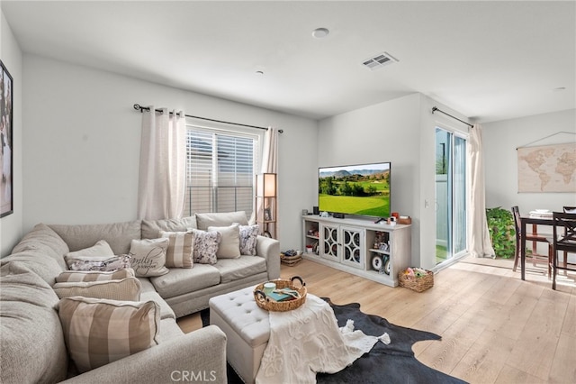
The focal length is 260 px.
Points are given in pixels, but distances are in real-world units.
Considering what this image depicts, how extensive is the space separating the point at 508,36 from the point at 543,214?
286 centimetres

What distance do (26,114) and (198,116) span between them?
5.45ft

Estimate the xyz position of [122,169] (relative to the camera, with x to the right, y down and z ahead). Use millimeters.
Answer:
(-1883, -262, 2990)

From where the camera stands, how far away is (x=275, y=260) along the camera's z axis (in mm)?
3172

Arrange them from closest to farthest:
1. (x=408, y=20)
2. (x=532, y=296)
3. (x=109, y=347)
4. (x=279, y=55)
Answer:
(x=109, y=347) < (x=408, y=20) < (x=279, y=55) < (x=532, y=296)

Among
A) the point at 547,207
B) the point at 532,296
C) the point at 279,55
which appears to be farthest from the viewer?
the point at 547,207

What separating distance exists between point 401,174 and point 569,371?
2422mm

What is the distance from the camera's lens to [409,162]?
3.59 m

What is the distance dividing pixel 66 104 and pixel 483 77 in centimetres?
449

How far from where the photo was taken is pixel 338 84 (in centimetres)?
319

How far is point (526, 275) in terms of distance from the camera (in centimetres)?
366

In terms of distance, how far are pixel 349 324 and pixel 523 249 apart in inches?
112

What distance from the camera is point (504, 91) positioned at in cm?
343

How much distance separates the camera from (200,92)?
3.48m

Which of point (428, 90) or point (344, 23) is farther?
point (428, 90)

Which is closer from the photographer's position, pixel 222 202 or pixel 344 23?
pixel 344 23

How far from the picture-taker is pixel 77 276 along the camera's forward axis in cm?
159

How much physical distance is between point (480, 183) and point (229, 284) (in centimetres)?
459

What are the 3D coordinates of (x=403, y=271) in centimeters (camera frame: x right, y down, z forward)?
(149, 102, 338)

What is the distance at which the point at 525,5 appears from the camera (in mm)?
1796

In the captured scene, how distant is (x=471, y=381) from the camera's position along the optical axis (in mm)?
1719

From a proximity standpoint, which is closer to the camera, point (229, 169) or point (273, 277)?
point (273, 277)

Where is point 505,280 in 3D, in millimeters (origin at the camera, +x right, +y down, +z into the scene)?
(2893, 1180, 3490)
